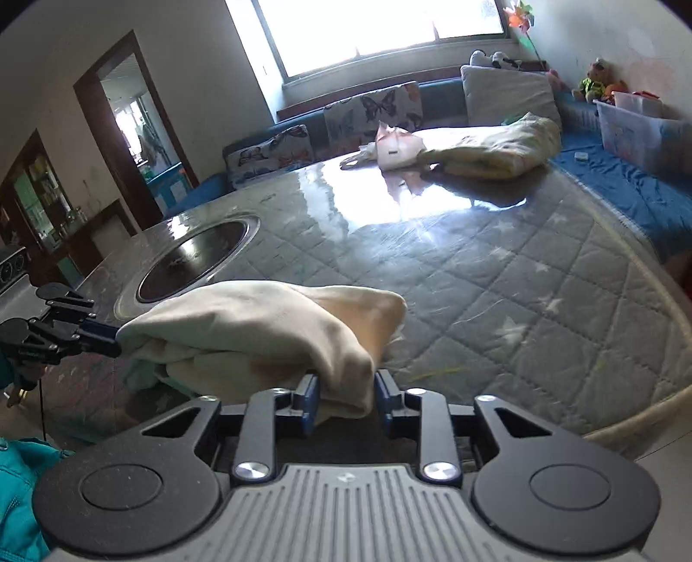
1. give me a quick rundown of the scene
A black gripper is at a table with a shiny grey quilted, star-patterned cover, with a crumpled beige cloth right at its jaws. A second gripper is at the left edge, near a round dark inset in the table. Behind are a blue sofa with cushions, a bright window, some toys and a plastic bin.
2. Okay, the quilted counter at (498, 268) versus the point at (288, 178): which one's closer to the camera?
quilted counter at (498, 268)
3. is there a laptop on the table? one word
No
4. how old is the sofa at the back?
Can't tell the sofa's age from a photo.
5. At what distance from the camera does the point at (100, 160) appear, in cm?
211.6
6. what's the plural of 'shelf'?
Shelves
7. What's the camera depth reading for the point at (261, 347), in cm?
16.3
